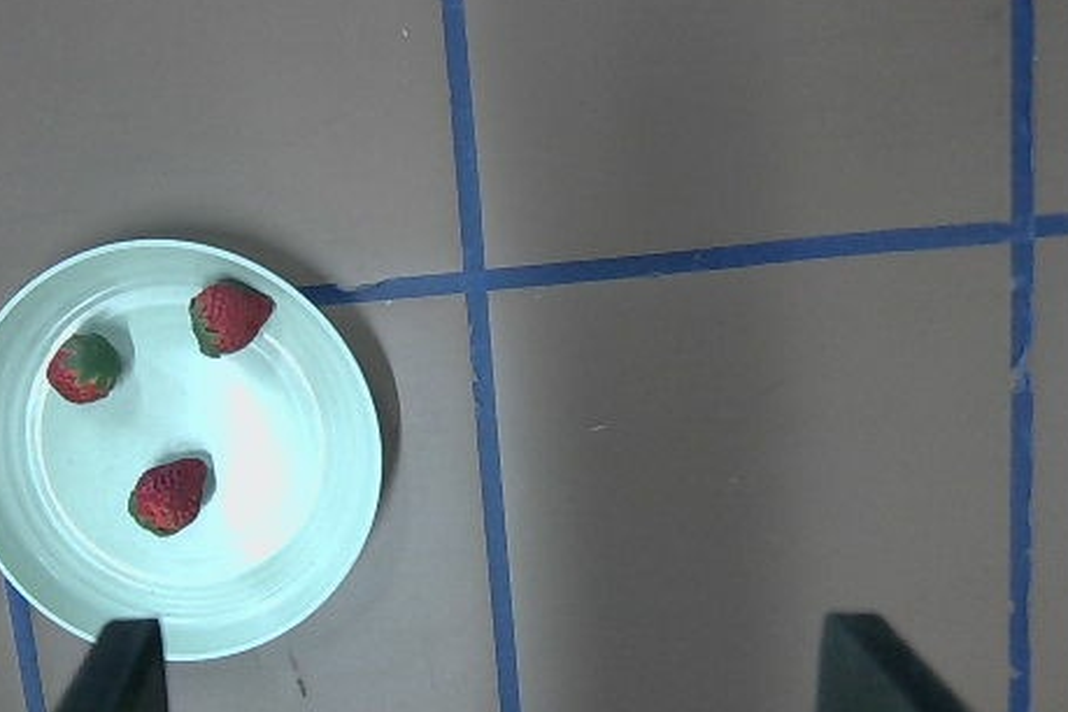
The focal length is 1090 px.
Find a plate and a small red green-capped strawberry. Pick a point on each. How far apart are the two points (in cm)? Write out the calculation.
Plate: at (278, 413), depth ≈ 50.6 cm
Small red green-capped strawberry: at (231, 312), depth ≈ 47.4 cm
Difference in the image plane ≈ 4.8 cm
Depth difference = 50.6 - 47.4 = 3.2 cm
Straight-line distance = √(difference in the image plane² + depth difference²) = √(4.8² + 3.2²) = 5.8 cm
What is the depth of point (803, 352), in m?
0.488
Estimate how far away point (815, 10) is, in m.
0.463
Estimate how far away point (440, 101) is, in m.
0.482
